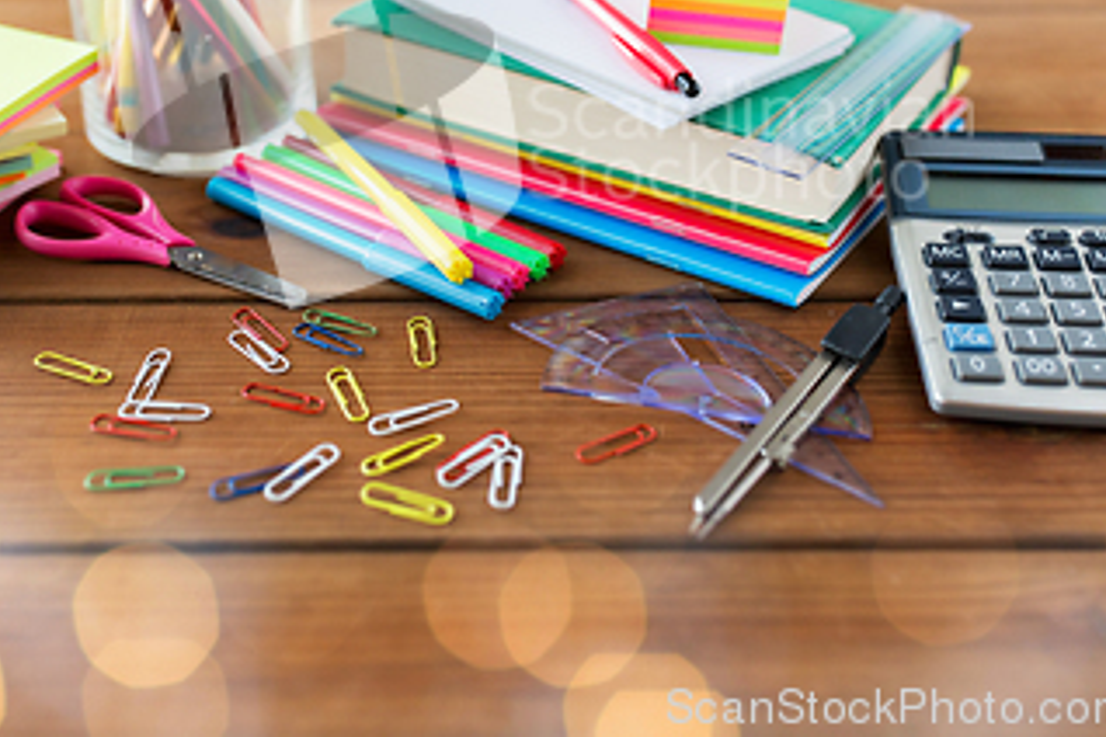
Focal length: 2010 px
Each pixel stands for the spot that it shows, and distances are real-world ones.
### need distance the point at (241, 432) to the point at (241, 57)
0.169 m

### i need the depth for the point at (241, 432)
0.644 m

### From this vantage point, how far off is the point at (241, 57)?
0.759 m

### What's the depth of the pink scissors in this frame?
0.723 m

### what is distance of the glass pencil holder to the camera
0.736 m

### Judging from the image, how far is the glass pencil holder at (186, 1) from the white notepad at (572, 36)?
0.144 m

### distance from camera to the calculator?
0.675 m

